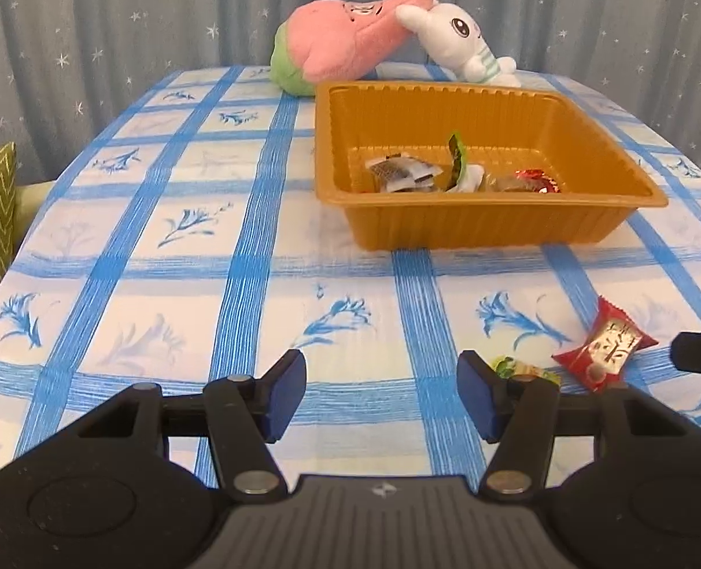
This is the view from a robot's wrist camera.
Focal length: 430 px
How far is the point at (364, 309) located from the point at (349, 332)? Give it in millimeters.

21mm

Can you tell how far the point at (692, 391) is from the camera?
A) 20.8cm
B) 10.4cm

A)

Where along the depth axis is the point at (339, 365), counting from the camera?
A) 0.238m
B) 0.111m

A)

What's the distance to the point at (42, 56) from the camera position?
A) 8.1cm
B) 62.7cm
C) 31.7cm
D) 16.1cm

B)

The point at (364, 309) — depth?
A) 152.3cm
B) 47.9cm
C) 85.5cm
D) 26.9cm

D)

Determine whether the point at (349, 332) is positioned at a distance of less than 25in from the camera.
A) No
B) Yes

B)

